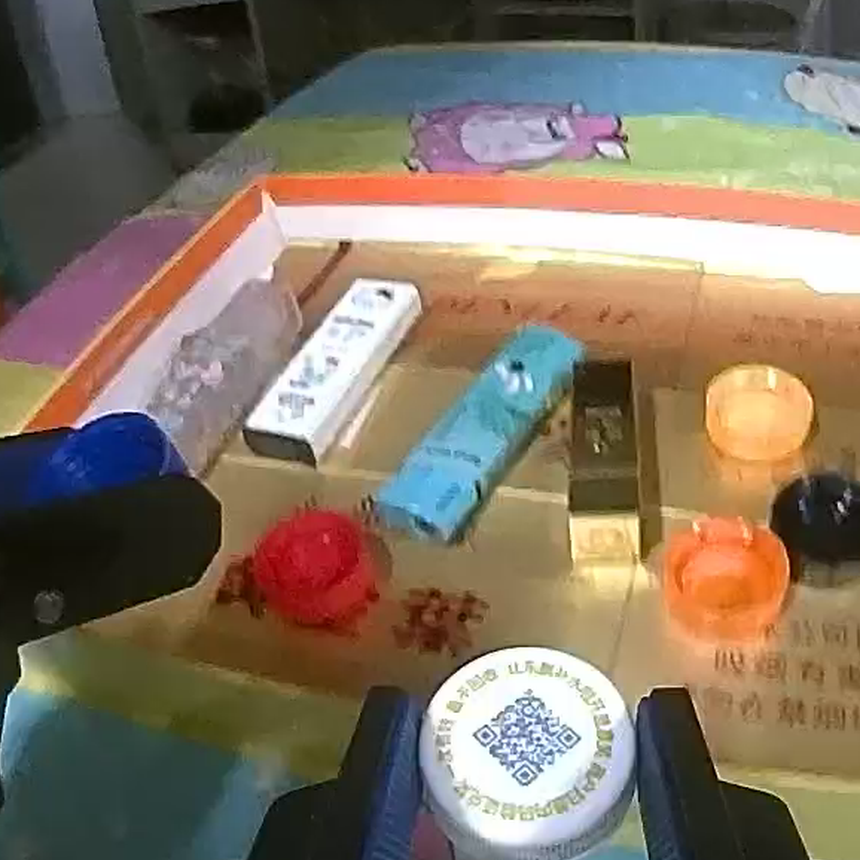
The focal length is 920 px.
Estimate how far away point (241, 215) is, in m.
0.353
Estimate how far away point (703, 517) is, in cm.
24.3
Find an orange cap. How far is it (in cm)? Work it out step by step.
Position in the image: (720, 575)
Edges: (661, 578), (789, 578)
Apparent size = 789 - 661 = 128 px
True size: about 3.1 cm
Depth = focal length * true size / apparent size = 920 * 3.1 / 128 = 22.3 cm
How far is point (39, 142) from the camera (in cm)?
249.0
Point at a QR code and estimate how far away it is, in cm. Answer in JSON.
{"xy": [522, 735], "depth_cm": 11.9}
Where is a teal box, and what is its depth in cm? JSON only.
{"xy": [448, 473], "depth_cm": 24.5}
